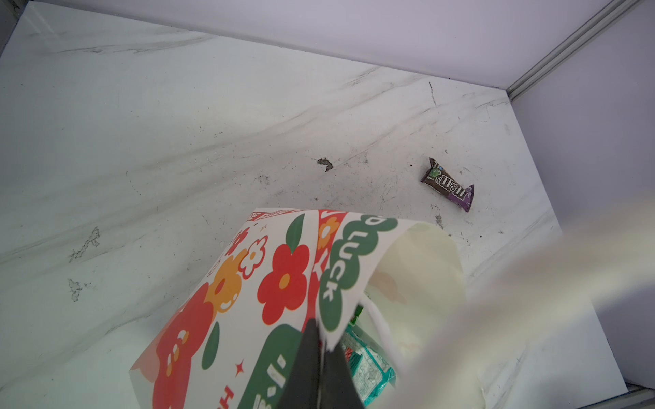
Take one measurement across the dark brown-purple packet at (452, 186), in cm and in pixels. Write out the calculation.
Actual size ≈ 11.0 cm
Edges: (428, 170), (472, 200)
Size in the image = √((472 - 428)² + (200 - 170)²) = 53 px
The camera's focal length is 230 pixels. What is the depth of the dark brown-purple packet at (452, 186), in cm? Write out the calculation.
Distance from the camera = focal length · actual size / size in the image = 230 · 11.0 / 53 = 47.7 cm
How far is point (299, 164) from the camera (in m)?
0.433
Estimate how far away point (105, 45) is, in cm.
41.6
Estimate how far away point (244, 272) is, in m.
0.146
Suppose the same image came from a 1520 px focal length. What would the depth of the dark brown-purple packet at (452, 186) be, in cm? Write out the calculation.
Distance from the camera = focal length · actual size / size in the image = 1520 · 11.0 / 53 = 315.5 cm
